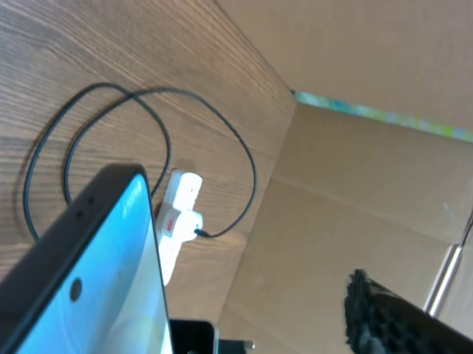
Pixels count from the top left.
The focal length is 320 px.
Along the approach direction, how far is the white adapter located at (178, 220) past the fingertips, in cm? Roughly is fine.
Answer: Around 34 cm
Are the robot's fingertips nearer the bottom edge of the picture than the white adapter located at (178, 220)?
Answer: Yes
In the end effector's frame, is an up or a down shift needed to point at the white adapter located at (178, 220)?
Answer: Down
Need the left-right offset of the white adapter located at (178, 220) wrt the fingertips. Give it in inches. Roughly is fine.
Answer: Left: 3 in
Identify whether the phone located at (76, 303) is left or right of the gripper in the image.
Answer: Left
